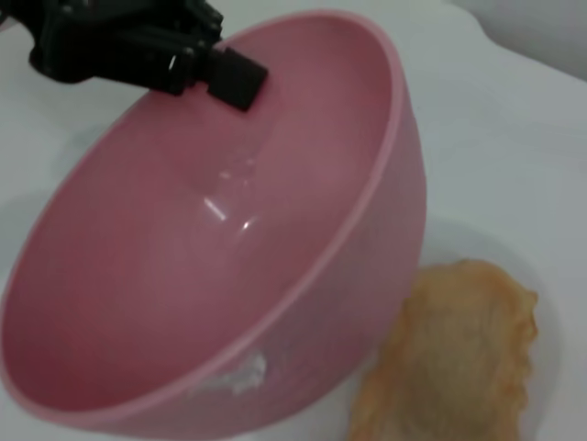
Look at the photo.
Can you estimate how far the surface at (x=469, y=37) is from the surface at (x=153, y=191)? Give it in cm. Leave out the unit. -> 29.0
What depth does the camera see the surface at (x=568, y=99) at? Give it in cm. Leave out the unit. -> 34.7
does the surface at (x=153, y=191) exceed 10cm in distance from the camera
Write 1 for yes and 0 for no. -> 1
How far from the surface at (x=573, y=425) is the surface at (x=546, y=109)? Give it in cm. Leave out the unit. -> 19.5
Give me the range from the camera to the surface at (x=516, y=87). Give it in cm. Leave out the unit. -> 36.3
What's the camera's distance to the surface at (x=469, y=37)? Give it in cm. Leave out the unit. -> 41.0
Verify: the surface at (x=546, y=109) has smaller depth from the camera than the surface at (x=573, y=425). Write 1 for yes and 0 for no. -> 0
